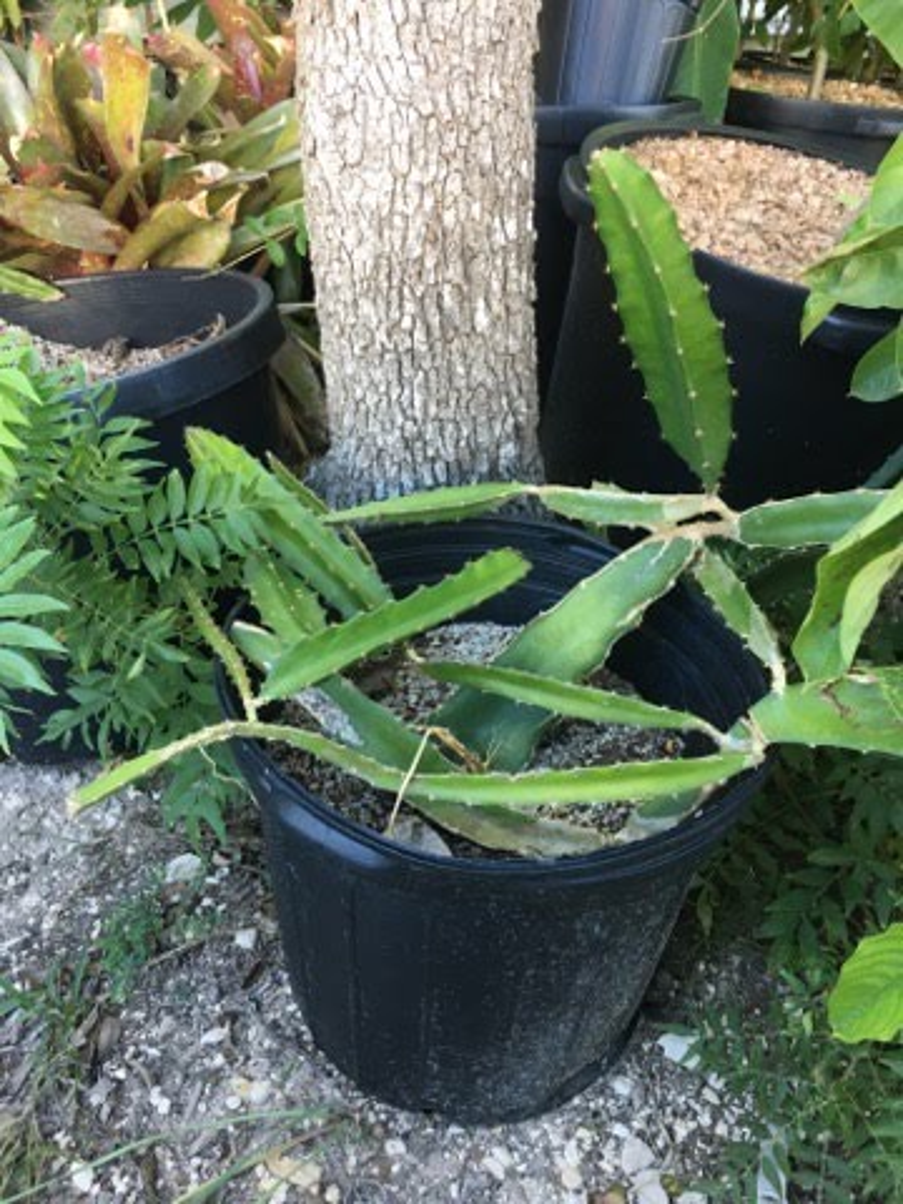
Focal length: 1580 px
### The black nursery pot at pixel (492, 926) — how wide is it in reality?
0.25 m

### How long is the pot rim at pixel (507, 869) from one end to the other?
0.25 m

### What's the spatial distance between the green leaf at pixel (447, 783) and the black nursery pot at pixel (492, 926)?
0.09 m

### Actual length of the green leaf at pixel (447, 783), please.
0.32 m

